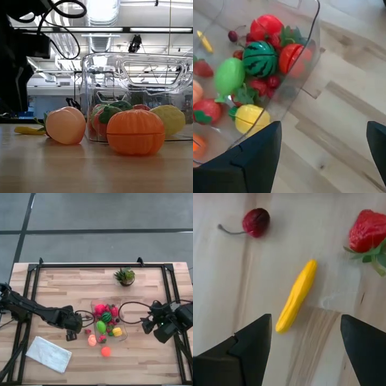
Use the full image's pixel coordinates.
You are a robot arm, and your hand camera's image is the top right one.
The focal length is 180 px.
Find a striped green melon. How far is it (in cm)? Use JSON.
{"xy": [260, 58], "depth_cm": 28.4}
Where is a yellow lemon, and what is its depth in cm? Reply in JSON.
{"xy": [250, 118], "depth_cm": 26.2}
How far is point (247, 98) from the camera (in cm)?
29.0
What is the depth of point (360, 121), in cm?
28.1
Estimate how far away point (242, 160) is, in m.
0.061
